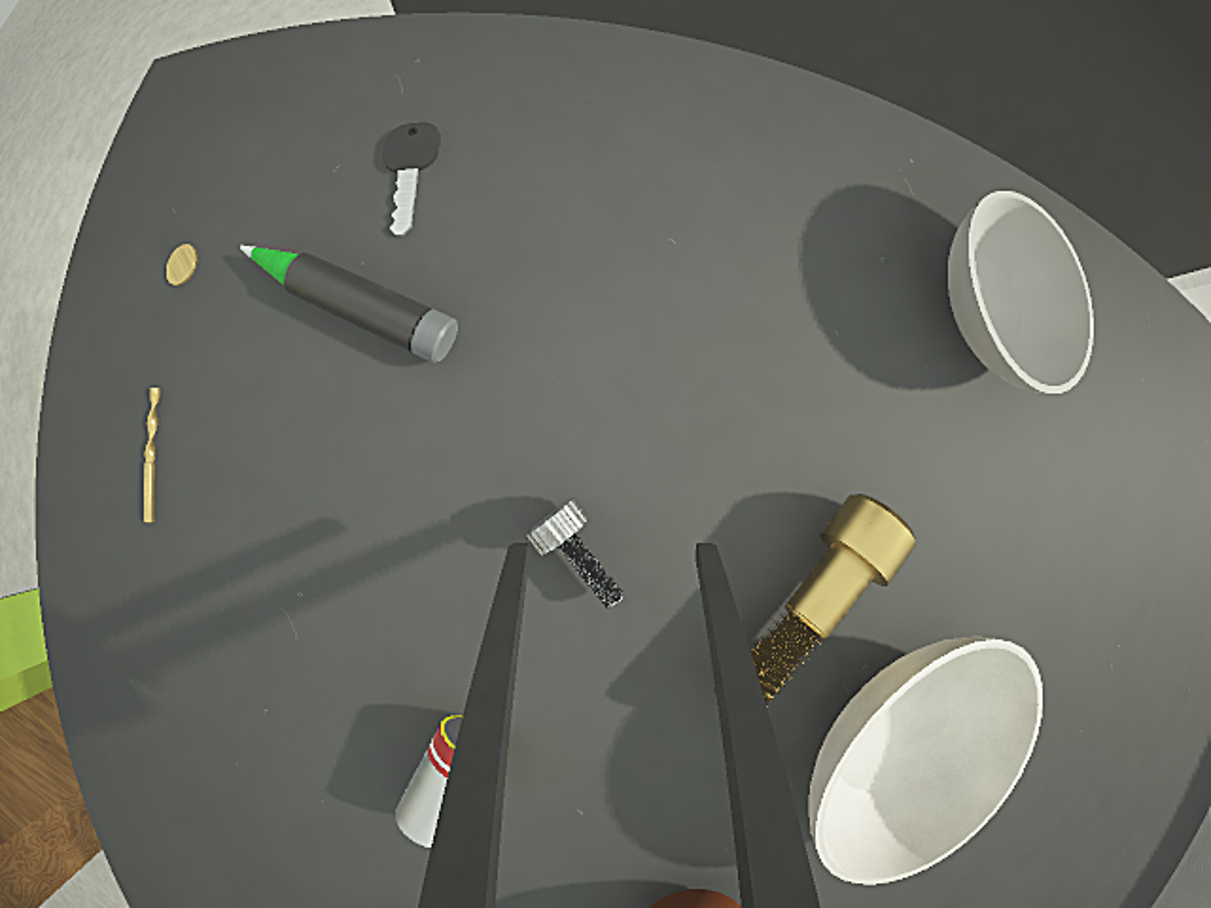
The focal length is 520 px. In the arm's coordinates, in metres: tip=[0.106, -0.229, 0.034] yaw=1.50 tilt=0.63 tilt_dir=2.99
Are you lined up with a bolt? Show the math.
Bolt: pixel (574, 549)
Where the gripper would land if lowered straight down: (602, 526)
Offset right in the picture: about -0.010 m
Offset up in the picture: about -0.006 m
Picture right, in the arm's axes = (cos(yaw), sin(yaw)) = (cos(1.50), sin(1.50)) = (0.071, 0.997)
Picture up, in the arm's axes = (-sin(yaw), cos(yaw)) = (-0.997, 0.071)
Move = offset right * picture right + offset up * picture up = -0.010 * (0.071, 0.997) + (-0.006) * (-0.997, 0.071) = (0.005, -0.010) m
New position = tip + move = (0.106, -0.229) + (0.005, -0.010) = (0.111, -0.239) m
Length of the move = sqrt(0.005^2 + (-0.010)^2) = 0.011 m
Lined up (within 0.02 m)? 0.011 < 0.02, so yes
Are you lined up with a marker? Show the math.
Marker: pixel (360, 301)
Where the gripper would land if lowered straight down: (602, 526)
Offset right in the picture: about -0.080 m
Offset up in the picture: about 0.073 m
Picture right, in the arm's axes = (cos(yaw), sin(yaw)) = (cos(1.50), sin(1.50)) = (0.071, 0.997)
Picture up, in the arm's axes = (-sin(yaw), cos(yaw)) = (-0.997, 0.071)
Move = offset right * picture right + offset up * picture up = -0.080 * (0.071, 0.997) + 0.073 * (-0.997, 0.071) = (-0.078, -0.075) m
New position = tip + move = (0.106, -0.229) + (-0.078, -0.075) = (0.028, -0.304) m
Length of the move = sqrt((-0.078)^2 + (-0.075)^2) = 0.108 m
Lined up (within 0.02 m)? 0.108 >= 0.02, so no
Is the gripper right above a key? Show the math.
Key: pixel (407, 165)
Where the gripper would land if lowered straight down: (602, 526)
Offset right in the picture: about -0.075 m
Offset up in the picture: about 0.133 m
Picture right, in the arm's axes = (cos(yaw), sin(yaw)) = (cos(1.50), sin(1.50)) = (0.071, 0.997)
Picture up, in the arm's axes = (-sin(yaw), cos(yaw)) = (-0.997, 0.071)
Move = offset right * picture right + offset up * picture up = -0.075 * (0.071, 0.997) + 0.133 * (-0.997, 0.071) = (-0.138, -0.065) m
New position = tip + move = (0.106, -0.229) + (-0.138, -0.065) = (-0.032, -0.294) m
Length of the move = sqrt((-0.138)^2 + (-0.065)^2) = 0.153 m
Lined up (within 0.02 m)? 0.153 >= 0.02, so no
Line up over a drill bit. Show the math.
Drill bit: pixel (150, 460)
Where the gripper would land if lowered straight down: (602, 526)
Offset right in the picture: about -0.189 m
Offset up in the picture: about 0.021 m
Picture right, in the arm's axes = (cos(yaw), sin(yaw)) = (cos(1.50), sin(1.50)) = (0.071, 0.997)
Picture up, in the arm's axes = (-sin(yaw), cos(yaw)) = (-0.997, 0.071)
Move = offset right * picture right + offset up * picture up = -0.189 * (0.071, 0.997) + 0.021 * (-0.997, 0.071) = (-0.034, -0.187) m
New position = tip + move = (0.106, -0.229) + (-0.034, -0.187) = (0.072, -0.416) m
Length of the move = sqrt((-0.034)^2 + (-0.187)^2) = 0.190 m
Lined up already (within 0.02 m)? 0.190 >= 0.02, so no
